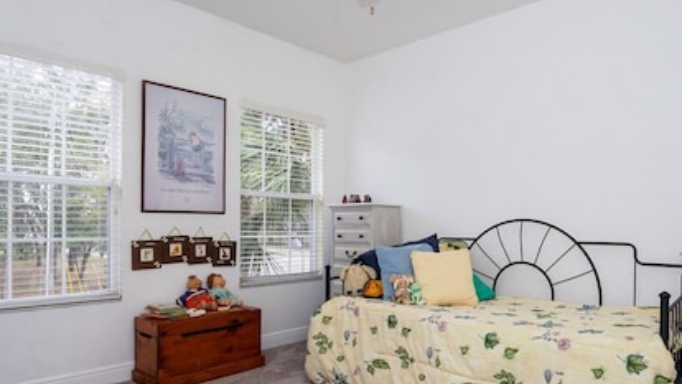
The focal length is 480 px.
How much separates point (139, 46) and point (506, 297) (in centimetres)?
317

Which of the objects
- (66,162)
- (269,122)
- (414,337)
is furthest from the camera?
(269,122)

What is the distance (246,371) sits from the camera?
3427 millimetres

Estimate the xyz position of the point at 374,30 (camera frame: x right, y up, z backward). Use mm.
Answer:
(298, 1347, -4060)

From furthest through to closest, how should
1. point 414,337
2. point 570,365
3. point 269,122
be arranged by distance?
point 269,122 → point 414,337 → point 570,365

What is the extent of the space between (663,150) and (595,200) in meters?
0.50

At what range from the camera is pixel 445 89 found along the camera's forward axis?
4011mm

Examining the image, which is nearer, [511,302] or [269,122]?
[511,302]

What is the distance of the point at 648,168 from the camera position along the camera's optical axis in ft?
9.33

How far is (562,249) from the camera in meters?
3.21

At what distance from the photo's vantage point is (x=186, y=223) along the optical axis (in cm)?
368

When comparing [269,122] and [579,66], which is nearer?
[579,66]

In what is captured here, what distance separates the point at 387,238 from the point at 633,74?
7.18 ft

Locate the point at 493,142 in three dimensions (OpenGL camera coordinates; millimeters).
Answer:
(1201, 385, -3658)

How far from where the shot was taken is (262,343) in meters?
4.02

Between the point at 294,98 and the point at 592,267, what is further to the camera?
the point at 294,98

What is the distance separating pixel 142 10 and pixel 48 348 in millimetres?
2309

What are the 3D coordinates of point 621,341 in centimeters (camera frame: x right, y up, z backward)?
(125, -67, -198)

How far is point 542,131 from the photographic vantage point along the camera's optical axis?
337 centimetres

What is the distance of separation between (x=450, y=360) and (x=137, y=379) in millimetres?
2117

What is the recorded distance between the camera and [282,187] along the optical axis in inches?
171

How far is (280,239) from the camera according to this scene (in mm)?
4304

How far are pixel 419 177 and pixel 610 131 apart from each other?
1.60 metres
